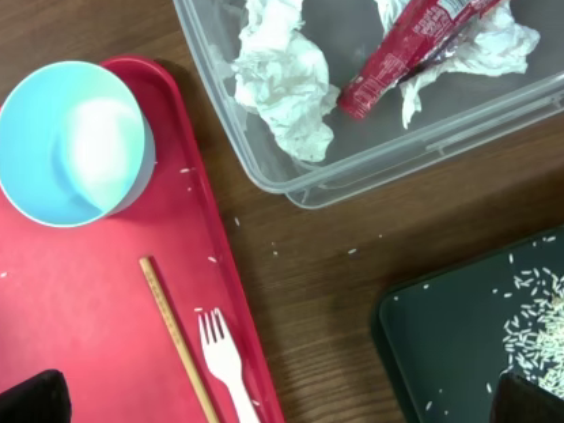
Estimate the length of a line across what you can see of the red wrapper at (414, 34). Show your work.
Physical span ≈ 3.9 cm
Edges: (398, 17), (436, 59)
Span in the image = √((436 − 398)² + (59 − 17)²) = 57 px
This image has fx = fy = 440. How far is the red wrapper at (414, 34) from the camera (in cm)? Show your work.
Depth = focal length × physical span ÷ span in the image = 440 × 3.9 ÷ 57 = 30.1 cm
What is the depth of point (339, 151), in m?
0.327
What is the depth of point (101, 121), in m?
0.355
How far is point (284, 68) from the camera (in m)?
0.298
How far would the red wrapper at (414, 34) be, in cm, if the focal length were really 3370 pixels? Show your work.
Depth = focal length × physical span ÷ span in the image = 3370 × 3.9 ÷ 57 = 230.6 cm
